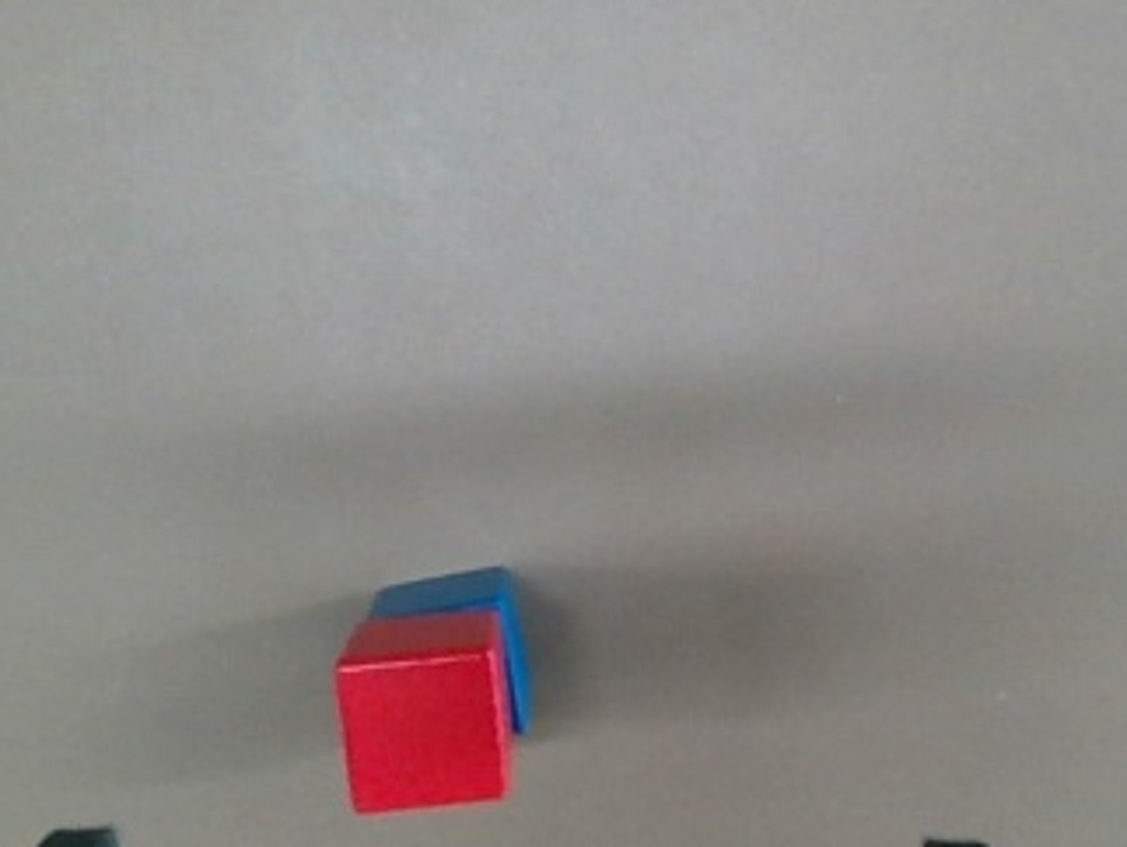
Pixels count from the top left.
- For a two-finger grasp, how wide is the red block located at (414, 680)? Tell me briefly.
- Around 51 millimeters across.
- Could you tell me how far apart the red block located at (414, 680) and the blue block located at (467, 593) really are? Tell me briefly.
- Close to 73 millimeters.
